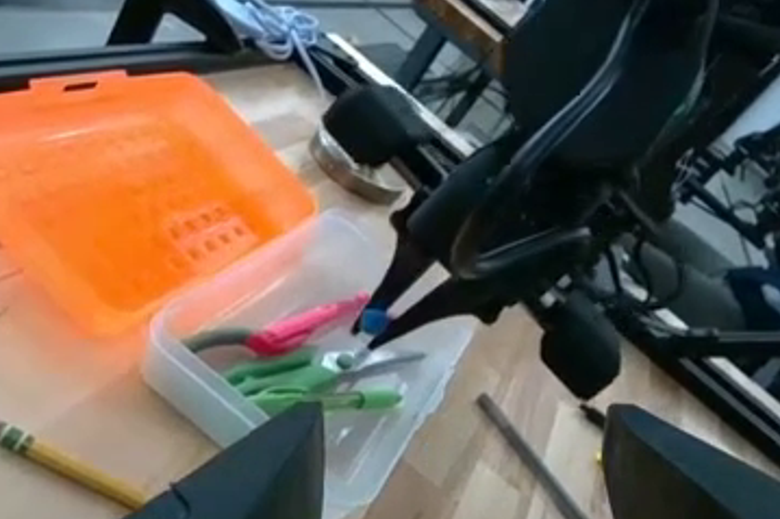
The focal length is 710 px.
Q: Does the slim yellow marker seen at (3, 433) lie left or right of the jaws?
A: left
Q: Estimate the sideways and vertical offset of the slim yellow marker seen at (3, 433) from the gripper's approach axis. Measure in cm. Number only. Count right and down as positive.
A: (-17.0, 8.0)
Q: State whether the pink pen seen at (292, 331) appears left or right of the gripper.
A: left
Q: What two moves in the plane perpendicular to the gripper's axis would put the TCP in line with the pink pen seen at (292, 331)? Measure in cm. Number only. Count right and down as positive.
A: (-7.8, 8.7)
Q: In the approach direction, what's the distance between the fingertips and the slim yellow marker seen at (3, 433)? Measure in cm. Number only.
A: 14.4
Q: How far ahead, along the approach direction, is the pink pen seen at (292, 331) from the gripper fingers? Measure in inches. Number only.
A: 10.8
